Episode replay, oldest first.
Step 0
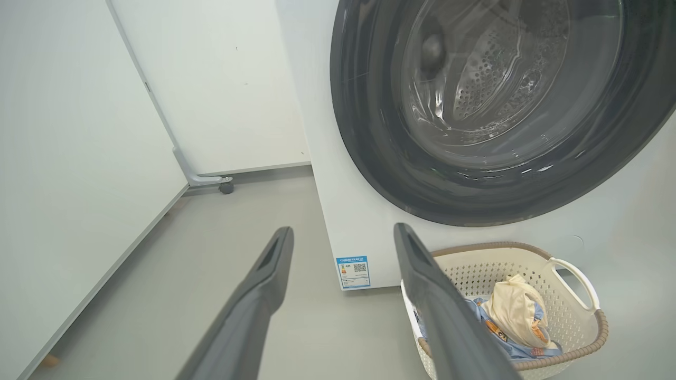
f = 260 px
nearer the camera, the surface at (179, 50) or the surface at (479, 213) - The surface at (479, 213).
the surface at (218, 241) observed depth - 852 mm.
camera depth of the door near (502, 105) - 423 mm.
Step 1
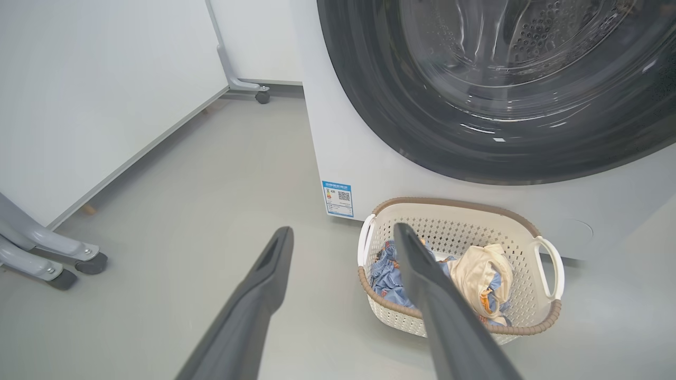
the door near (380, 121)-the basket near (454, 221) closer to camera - The door.
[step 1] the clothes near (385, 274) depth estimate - 469 mm.
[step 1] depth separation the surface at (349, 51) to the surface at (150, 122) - 459 mm.
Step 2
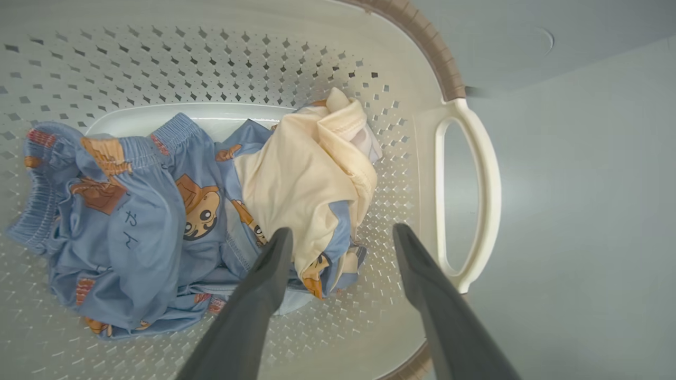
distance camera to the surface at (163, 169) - 167 mm.
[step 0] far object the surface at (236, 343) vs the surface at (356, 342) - The surface at (356, 342).
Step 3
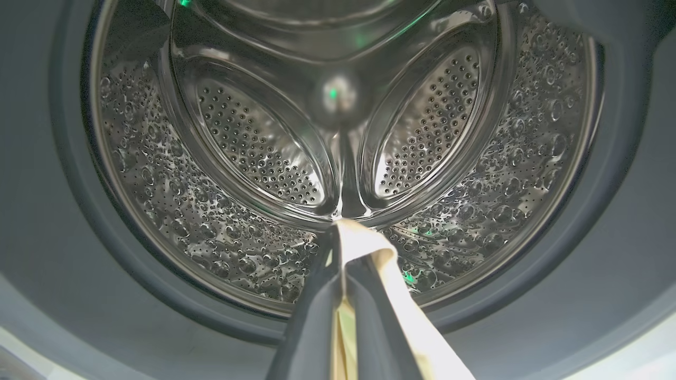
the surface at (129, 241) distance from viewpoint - 176 mm.
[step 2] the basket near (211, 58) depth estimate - 165 mm.
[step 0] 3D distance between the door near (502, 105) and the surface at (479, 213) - 182 mm.
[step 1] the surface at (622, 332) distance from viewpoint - 431 mm.
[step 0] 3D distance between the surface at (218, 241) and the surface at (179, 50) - 637 mm.
